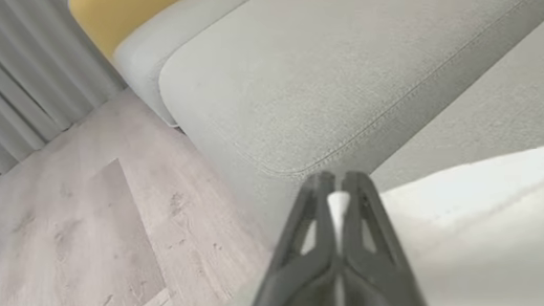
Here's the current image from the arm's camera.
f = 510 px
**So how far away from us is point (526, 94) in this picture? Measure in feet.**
1.2 ft

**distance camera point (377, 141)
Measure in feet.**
1.9 ft

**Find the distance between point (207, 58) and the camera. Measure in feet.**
3.7 ft

